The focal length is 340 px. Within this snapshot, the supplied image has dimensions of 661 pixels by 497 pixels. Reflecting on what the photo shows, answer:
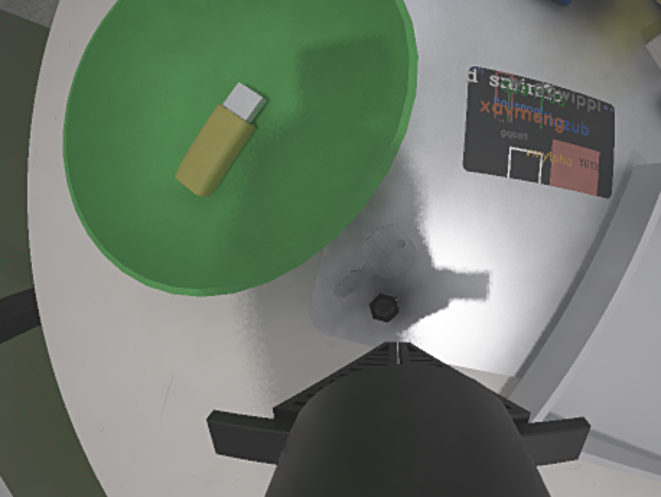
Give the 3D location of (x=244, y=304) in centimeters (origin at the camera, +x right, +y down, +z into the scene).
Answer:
(-4.6, 2.8, 17.3)

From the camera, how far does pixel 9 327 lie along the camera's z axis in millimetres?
752

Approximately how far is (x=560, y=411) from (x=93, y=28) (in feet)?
1.32

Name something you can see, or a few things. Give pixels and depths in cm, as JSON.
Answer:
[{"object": "nut", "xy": [377, 312], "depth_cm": 15.6}, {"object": "card", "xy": [539, 133], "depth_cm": 13.6}, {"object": "tray", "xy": [658, 340], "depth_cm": 13.2}, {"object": "plug", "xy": [220, 142], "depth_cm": 14.0}, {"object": "bowl", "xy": [188, 59], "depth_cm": 15.4}]

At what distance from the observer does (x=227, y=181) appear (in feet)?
0.52

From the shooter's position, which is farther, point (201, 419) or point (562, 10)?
point (201, 419)

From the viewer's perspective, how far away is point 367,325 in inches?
6.37

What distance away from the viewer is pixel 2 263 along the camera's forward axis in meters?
1.36

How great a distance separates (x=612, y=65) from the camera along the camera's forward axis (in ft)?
0.40

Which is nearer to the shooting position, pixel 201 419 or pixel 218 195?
pixel 218 195

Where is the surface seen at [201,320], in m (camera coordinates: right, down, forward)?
(-0.074, 0.038, 0.179)

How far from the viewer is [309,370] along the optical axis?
173mm

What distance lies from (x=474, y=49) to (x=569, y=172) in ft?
0.25

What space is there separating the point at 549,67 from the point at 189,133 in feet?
0.61

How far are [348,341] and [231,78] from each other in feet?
0.48

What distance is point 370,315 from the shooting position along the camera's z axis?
16.1 centimetres

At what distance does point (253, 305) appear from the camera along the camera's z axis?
0.567ft
